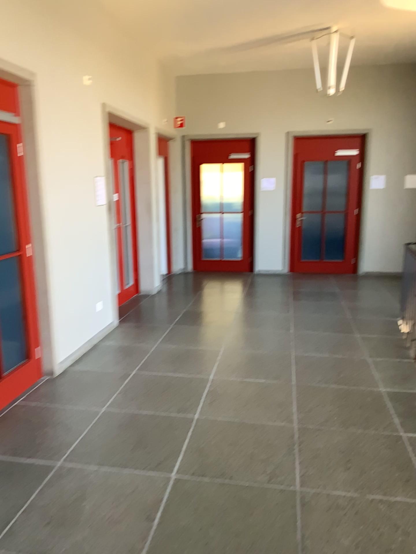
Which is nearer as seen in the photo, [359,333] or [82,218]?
[82,218]

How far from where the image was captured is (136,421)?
315 cm

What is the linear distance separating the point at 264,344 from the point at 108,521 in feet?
8.73

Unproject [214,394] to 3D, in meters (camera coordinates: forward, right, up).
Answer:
(3.56, 0.06, -0.95)

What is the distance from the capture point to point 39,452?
279cm

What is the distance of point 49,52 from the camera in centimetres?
378

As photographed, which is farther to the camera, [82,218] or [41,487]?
[82,218]

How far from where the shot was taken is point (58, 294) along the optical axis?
12.9 ft

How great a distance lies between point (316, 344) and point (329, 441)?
175 centimetres

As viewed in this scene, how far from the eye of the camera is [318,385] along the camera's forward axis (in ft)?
12.1

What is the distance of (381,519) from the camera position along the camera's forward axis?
225cm

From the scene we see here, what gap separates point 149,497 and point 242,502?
0.48 metres

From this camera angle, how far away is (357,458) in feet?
8.96

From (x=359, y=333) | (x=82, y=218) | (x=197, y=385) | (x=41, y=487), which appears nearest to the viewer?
(x=41, y=487)

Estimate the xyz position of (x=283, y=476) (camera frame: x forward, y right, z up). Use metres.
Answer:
(2.56, 0.43, -1.15)

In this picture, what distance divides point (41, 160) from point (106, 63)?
6.19 ft

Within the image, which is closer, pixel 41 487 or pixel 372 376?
pixel 41 487

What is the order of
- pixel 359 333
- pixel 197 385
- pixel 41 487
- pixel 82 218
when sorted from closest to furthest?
pixel 41 487, pixel 197 385, pixel 82 218, pixel 359 333

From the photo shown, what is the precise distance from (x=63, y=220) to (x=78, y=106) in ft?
3.68

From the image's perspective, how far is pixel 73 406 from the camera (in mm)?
3355

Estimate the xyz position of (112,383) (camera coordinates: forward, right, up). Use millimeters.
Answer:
(3752, -770, -916)

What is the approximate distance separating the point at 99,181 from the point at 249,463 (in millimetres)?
3355

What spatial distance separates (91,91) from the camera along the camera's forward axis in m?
4.58
